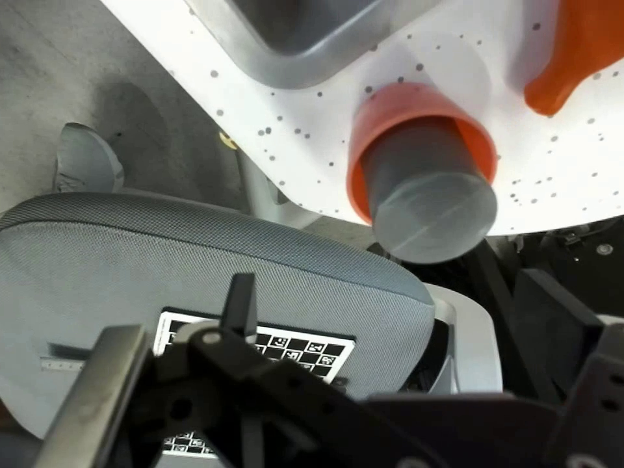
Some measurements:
From the lens, the grey chair located at column 184, row 273 is about 41.6 cm away.
The grey chair located at column 184, row 273 and the small orange-red cup located at column 405, row 103 sit about 29.1 cm from each other.
Compared with the spot at pixel column 400, row 93, the white countertop located at column 541, row 149 is farther from the lens by 3.5 cm.
The orange-red drumstick-shaped toy located at column 606, row 46 has a depth from the camera of 17.0 cm.
Between the spot at pixel column 564, row 80 and the spot at pixel column 24, row 272, the one that comes first in depth is the spot at pixel column 564, row 80.
